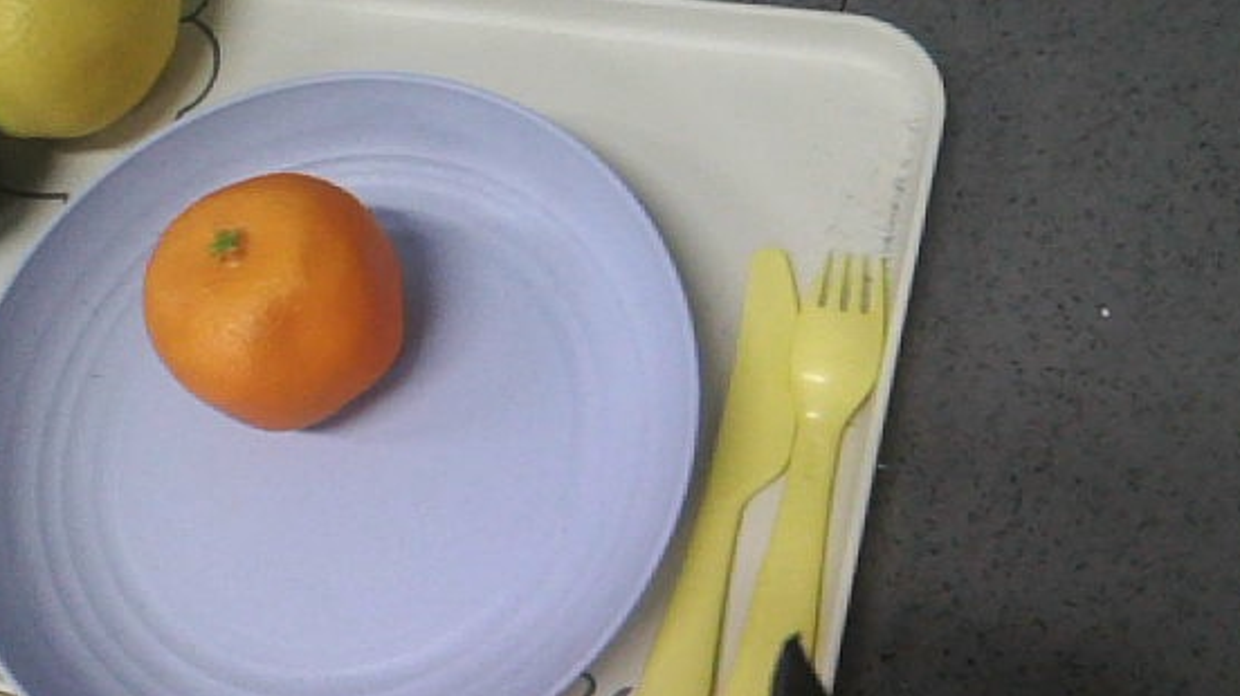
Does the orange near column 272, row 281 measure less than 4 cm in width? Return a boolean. false
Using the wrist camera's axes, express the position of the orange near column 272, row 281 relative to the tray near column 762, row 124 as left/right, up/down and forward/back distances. left 14.0 cm, then down 6.0 cm, then back 6.1 cm
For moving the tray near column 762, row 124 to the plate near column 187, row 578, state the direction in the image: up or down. down
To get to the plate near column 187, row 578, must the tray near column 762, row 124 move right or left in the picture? left
